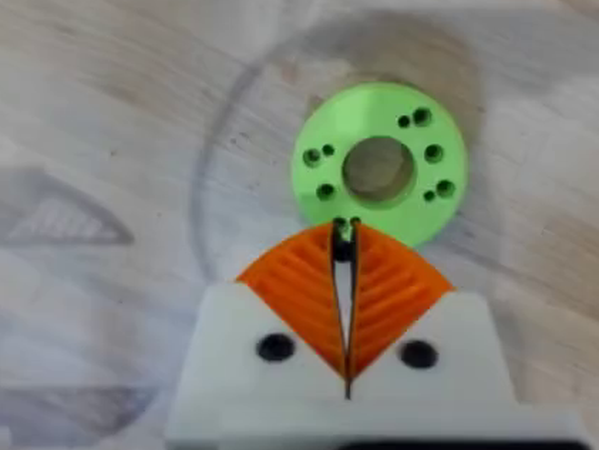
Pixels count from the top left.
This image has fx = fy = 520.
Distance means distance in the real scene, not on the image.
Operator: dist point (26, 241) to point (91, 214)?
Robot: 1.7 in
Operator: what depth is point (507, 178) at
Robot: 10.8 in
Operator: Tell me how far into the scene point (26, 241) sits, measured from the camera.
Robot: 12.1 in
